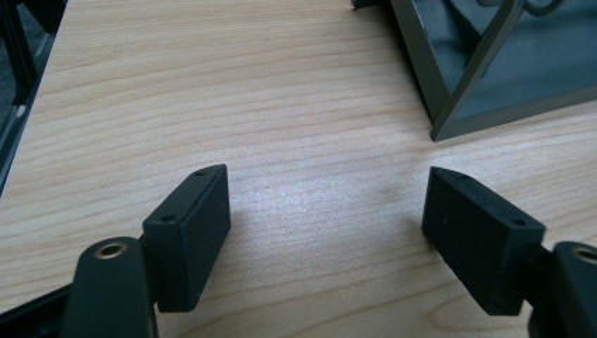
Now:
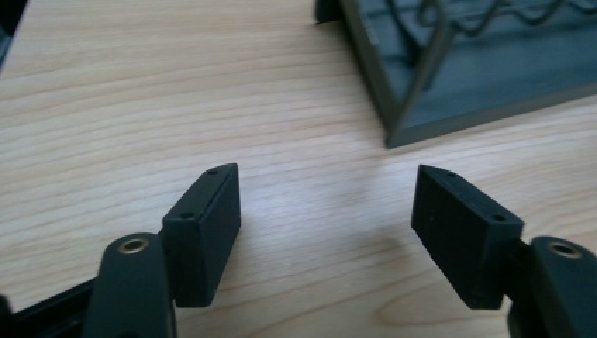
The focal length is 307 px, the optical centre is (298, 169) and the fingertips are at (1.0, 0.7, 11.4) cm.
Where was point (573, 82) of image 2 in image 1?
out of view
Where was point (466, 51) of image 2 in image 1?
[527, 34]
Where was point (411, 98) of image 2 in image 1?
[463, 86]
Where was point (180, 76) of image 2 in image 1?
[216, 67]
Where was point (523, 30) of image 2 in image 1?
[594, 7]
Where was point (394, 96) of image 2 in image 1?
[444, 84]
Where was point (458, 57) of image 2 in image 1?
[517, 40]
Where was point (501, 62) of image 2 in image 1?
[567, 45]
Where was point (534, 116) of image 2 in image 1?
out of view
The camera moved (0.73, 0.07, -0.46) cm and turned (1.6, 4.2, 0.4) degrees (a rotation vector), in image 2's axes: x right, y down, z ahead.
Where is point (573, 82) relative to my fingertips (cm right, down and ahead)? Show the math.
Same point in image 1: out of view, so can't triangulate
Depth ≈ 14.1 cm
Right of the camera ≈ 12.8 cm
Down from the camera ≈ -4.0 cm
From the fingertips = (right, down, depth) − fingertips = (12.8, -4.0, 14.1) − (1.0, 0.7, 11.4) = (11.8, -4.7, 2.7) cm
If I closed now, would that point be between the fingertips? no
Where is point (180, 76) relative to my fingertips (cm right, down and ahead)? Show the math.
Same point in image 1: (216, 67)
Lens distortion: small, but there's too little parallax to triangulate reliably
Depth ≈ 14.7 cm
Right of the camera = (x − centre x) × depth / focal length = (180 − 298) × 14.7 / 307 = -5.7 cm
Down from the camera = (y − centre y) × depth / focal length = (76 − 169) × 14.7 / 307 = -4.5 cm
From the fingertips = (right, down, depth) − fingertips = (-5.7, -4.5, 14.7) − (1.0, 0.7, 11.4) = (-6.7, -5.2, 3.3) cm
If I closed now, would that point be between the fingertips? no
